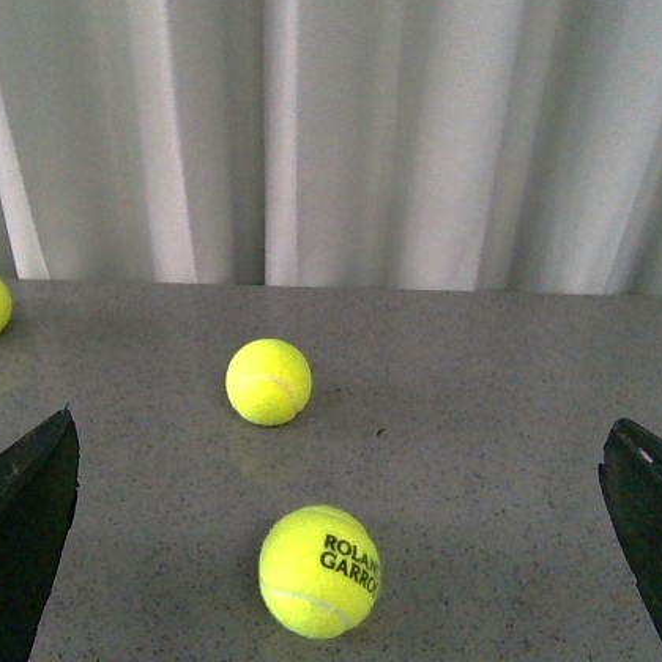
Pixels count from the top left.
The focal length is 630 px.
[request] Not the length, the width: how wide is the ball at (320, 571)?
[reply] 6.7 cm.
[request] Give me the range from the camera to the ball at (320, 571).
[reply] 33.0 cm.
